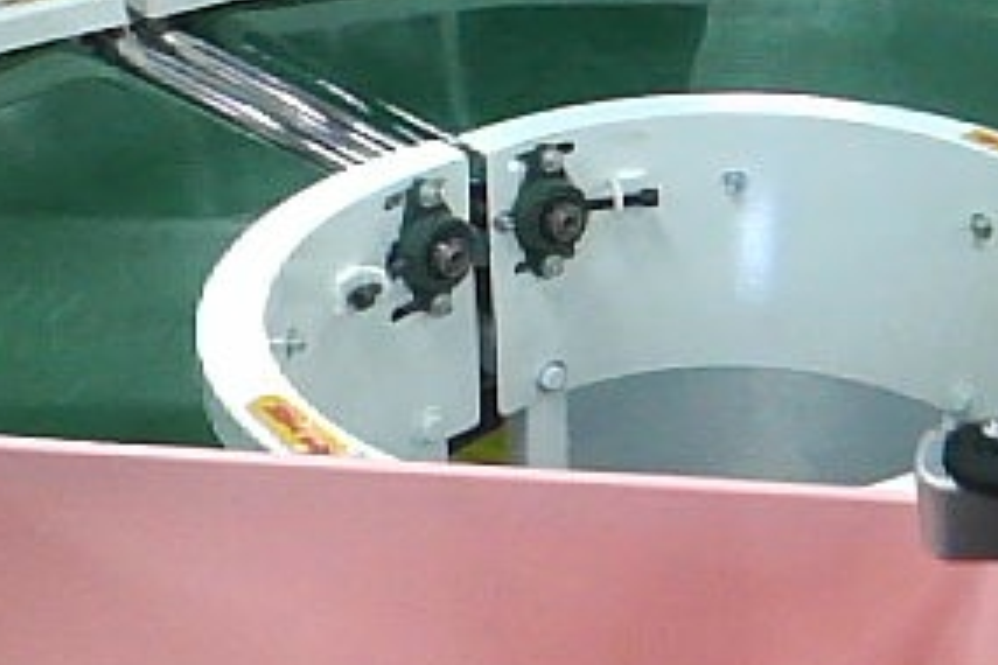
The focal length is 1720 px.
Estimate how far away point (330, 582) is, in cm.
50.5
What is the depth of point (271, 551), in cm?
49.8
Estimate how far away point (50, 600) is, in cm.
50.6
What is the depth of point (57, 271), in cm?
117.5
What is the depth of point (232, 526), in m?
0.492
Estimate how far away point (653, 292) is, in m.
1.398
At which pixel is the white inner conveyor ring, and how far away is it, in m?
(754, 281), 1.408 m
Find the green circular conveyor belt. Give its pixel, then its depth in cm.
(36, 253), 119.4 cm
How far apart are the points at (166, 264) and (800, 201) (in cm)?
49.0
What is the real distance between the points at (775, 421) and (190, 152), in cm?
135.5
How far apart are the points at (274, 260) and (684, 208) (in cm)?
38.0
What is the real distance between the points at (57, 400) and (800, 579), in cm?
63.7
